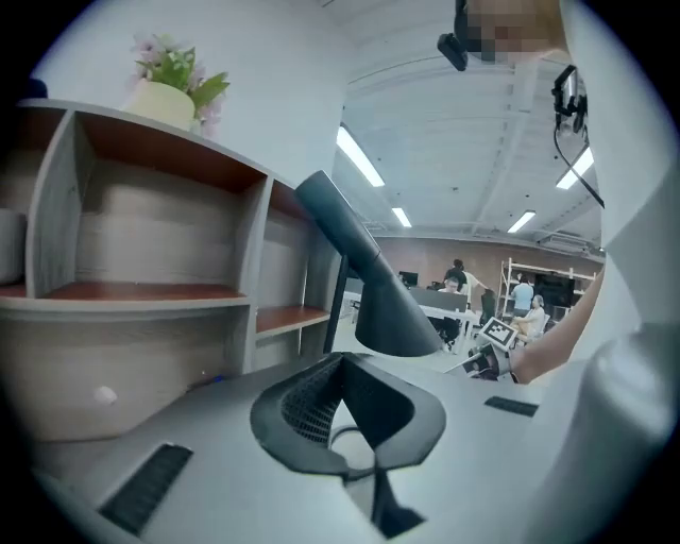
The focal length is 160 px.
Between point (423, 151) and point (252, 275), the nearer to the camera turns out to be point (252, 275).
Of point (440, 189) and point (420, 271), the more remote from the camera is point (420, 271).
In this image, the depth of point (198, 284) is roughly 0.27 metres.
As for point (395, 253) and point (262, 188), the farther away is point (395, 253).
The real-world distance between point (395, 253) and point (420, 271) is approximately 0.88 metres.
